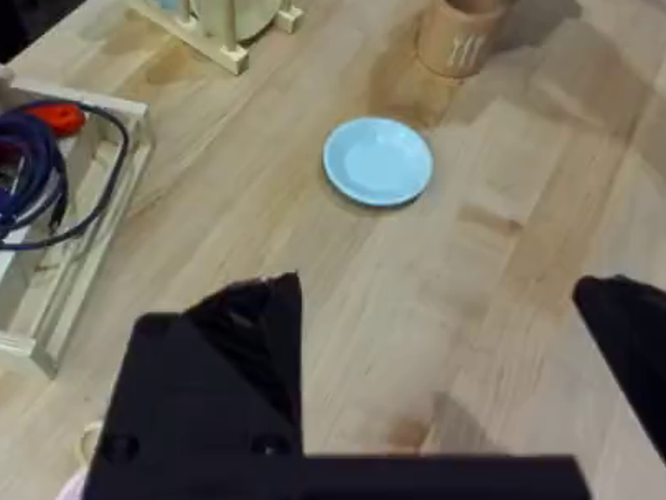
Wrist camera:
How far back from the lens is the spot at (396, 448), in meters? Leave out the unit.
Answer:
0.346
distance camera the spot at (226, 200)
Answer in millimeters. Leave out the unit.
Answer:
417
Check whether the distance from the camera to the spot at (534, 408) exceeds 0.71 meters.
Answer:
No.
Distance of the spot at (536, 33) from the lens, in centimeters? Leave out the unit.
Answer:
54.1
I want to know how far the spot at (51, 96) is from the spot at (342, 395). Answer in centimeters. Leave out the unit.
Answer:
27.4
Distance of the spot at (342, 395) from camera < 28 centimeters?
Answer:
No.
